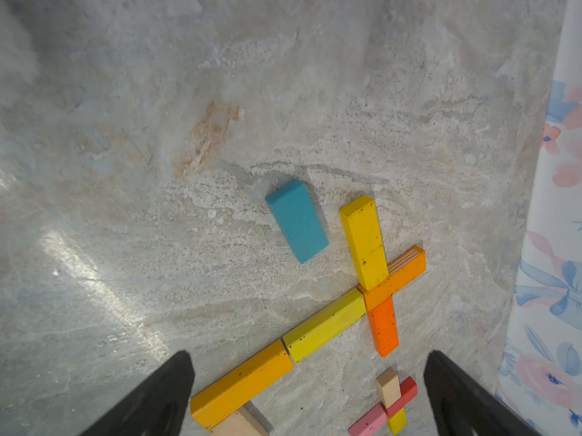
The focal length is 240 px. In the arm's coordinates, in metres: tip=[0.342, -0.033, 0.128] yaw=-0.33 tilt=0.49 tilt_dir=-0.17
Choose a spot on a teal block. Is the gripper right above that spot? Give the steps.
Teal block: at (296, 220)
Where the gripper would land: (242, 239)
Error right in the picture ≈ 0.039 m
Error up in the picture ≈ 0.012 m
Picture right, in the arm's axes = (cos(yaw), sin(yaw)) = (cos(-0.33), sin(-0.33)) = (0.946, -0.324)
Picture up, in the arm's axes = (-sin(yaw), cos(yaw)) = (0.324, 0.946)
Move = error right × picture right + error up × picture up = 0.039 × (0.946, -0.324) + 0.012 × (0.324, 0.946) = (0.041, -0.001) m
New position = tip + move = (0.342, -0.033) + (0.041, -0.001) = (0.383, -0.034) m
Distance to move = √(0.041² + (-0.001)²) = 0.041 m
Lined up (within 0.02 m)? 0.041 ≥ 0.02, so no
